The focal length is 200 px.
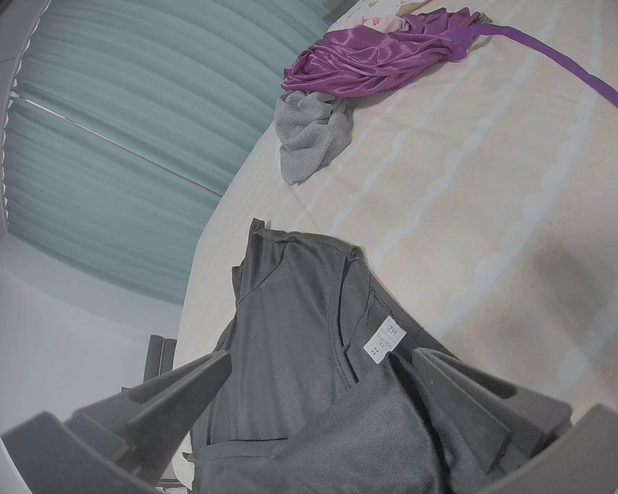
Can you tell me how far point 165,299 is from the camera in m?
2.25

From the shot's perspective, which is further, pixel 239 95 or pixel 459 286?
pixel 239 95

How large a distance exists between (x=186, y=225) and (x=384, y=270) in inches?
77.50

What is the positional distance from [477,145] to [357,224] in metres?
0.14

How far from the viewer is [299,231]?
0.948 ft

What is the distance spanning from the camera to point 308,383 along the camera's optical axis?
165mm

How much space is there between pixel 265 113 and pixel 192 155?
24.90 inches

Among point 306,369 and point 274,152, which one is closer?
point 306,369

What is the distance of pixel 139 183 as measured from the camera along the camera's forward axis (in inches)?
53.00

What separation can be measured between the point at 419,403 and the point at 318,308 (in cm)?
12.1

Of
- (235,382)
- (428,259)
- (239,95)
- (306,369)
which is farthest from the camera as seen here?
(239,95)

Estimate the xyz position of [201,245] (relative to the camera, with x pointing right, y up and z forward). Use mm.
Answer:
(-651, 12, 1134)

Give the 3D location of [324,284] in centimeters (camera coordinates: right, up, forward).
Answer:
(1.6, -3.8, 20.1)

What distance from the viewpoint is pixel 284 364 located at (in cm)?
19.9

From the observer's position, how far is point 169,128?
3.832 ft

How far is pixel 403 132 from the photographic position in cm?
20.1

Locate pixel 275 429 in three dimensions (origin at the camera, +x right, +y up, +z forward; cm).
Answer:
(-3.8, -19.6, 16.6)

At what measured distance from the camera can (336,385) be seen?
143mm

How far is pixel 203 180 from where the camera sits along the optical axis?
148.3cm

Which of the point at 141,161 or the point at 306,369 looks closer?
the point at 306,369

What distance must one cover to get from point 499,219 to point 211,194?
5.915 ft

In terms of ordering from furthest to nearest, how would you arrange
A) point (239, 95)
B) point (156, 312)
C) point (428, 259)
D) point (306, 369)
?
1. point (156, 312)
2. point (239, 95)
3. point (306, 369)
4. point (428, 259)

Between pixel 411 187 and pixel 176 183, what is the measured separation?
180.4cm
